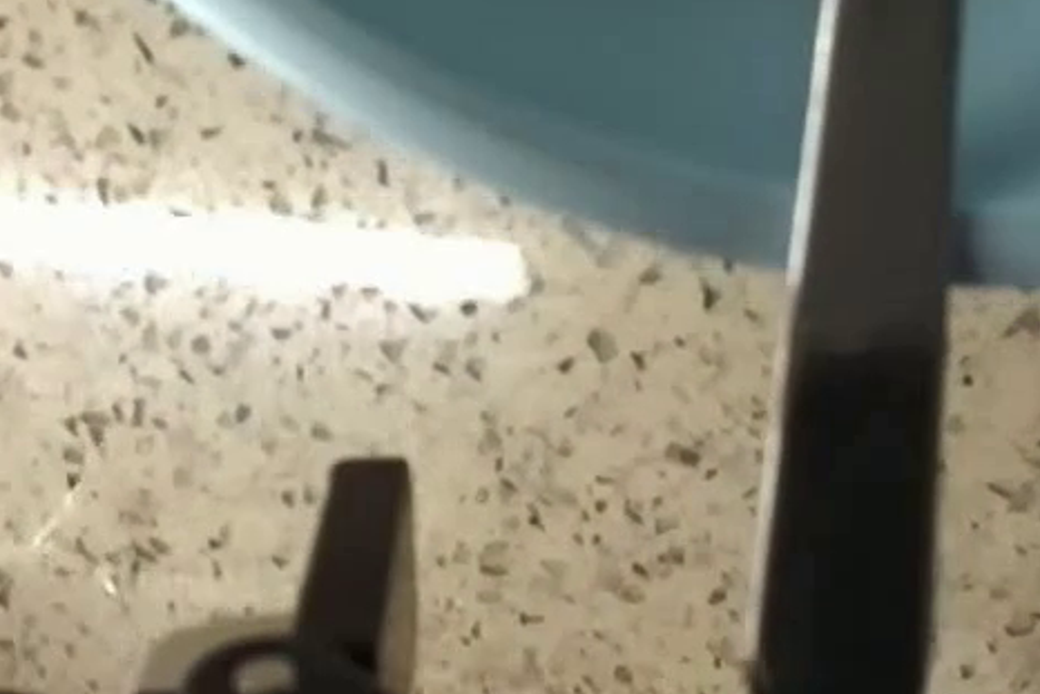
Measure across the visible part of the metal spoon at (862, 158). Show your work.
Real size ~ 1.1 cm
Endpoints: (803, 153), (954, 166)
Size in pixels = sqrt((954 - 803)**2 + (166 - 153)**2) = 152 px
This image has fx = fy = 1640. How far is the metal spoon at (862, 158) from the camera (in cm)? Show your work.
Distance from the camera = focal length * real size / size in pixels = 1640 * 1.1 / 152 = 11.9 cm
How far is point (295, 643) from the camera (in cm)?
12.0
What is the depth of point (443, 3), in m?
0.134
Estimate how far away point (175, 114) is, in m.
0.211
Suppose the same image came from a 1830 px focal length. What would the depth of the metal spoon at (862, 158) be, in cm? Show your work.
Distance from the camera = focal length * real size / size in pixels = 1830 * 1.1 / 152 = 13.2 cm
